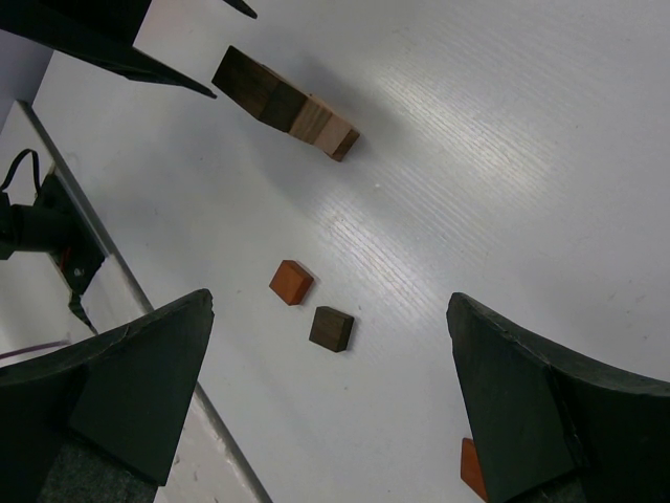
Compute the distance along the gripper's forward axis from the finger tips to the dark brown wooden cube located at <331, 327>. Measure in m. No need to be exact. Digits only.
0.08

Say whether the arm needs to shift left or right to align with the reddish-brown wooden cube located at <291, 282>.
left

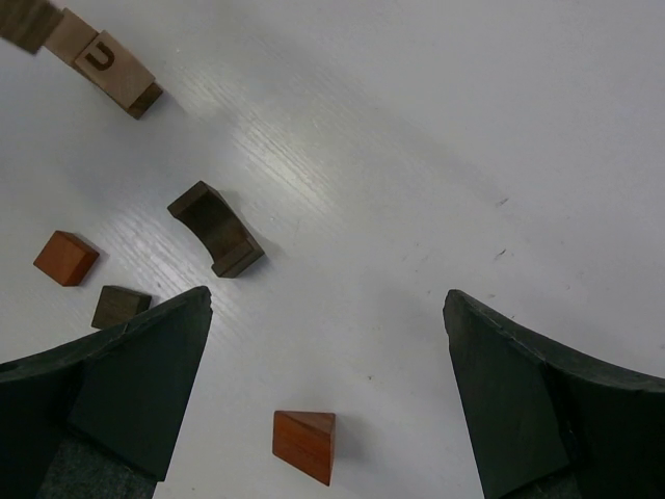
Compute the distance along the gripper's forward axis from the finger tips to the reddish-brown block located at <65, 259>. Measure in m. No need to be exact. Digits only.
0.09

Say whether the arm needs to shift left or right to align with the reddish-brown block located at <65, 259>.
left

